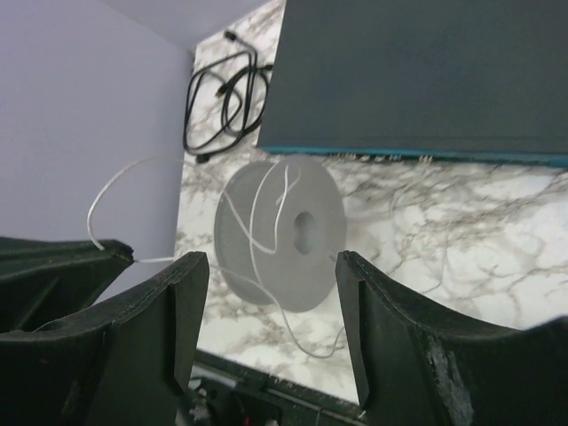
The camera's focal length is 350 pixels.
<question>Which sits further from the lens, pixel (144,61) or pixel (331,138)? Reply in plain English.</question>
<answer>pixel (144,61)</answer>
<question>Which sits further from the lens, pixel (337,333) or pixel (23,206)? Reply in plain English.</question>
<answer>pixel (23,206)</answer>
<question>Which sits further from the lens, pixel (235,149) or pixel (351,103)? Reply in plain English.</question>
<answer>pixel (235,149)</answer>
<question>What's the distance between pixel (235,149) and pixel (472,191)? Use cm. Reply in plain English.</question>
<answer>45.2 cm or so.</answer>
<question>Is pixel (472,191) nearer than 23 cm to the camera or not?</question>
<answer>No.</answer>
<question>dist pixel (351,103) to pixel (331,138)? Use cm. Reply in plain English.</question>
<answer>Best guess: 5.7 cm.</answer>
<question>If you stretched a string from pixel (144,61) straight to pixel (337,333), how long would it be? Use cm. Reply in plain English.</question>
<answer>Estimated: 73.1 cm.</answer>
